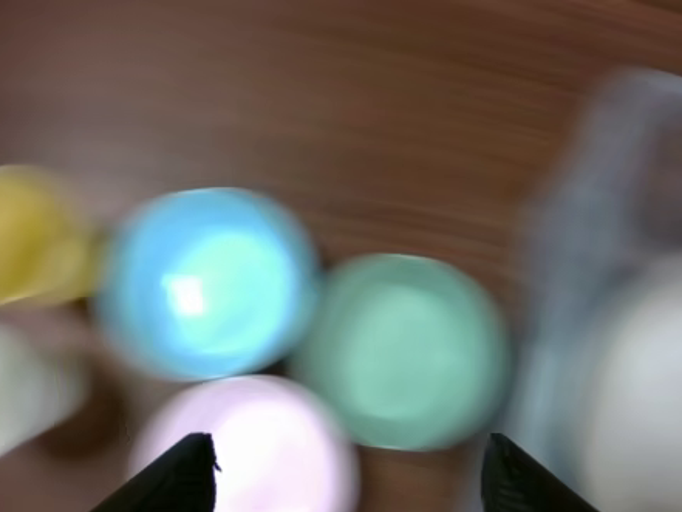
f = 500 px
Measured sideways from the fingers, the position of the pink bowl at (286,477) is 1.7 in to the left.
To bring the tool in line with the blue bowl at (208,288), nudge it left.
The along-axis distance from the fingertips to the pink bowl at (286,477) works out to 6.7 in.
